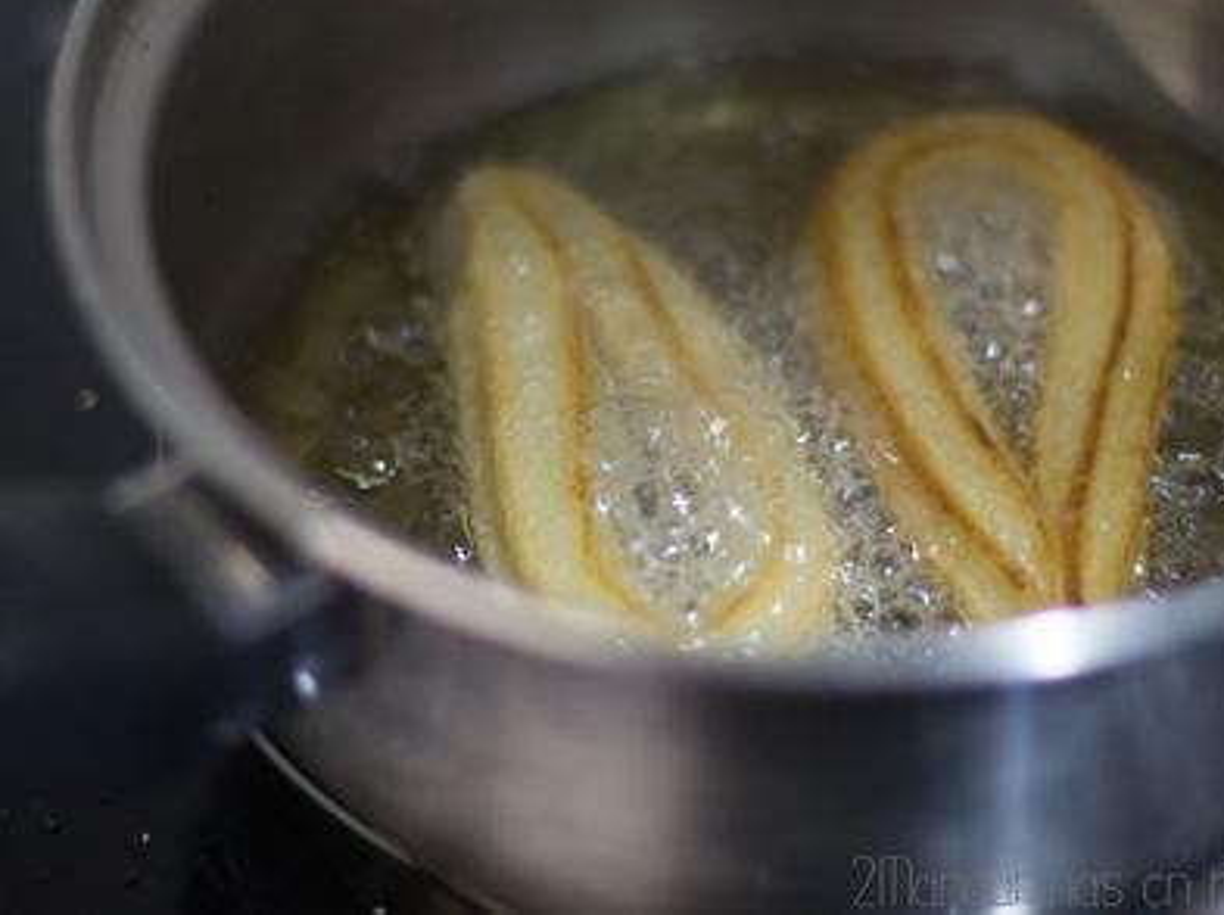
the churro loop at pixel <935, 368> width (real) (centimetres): 5.1
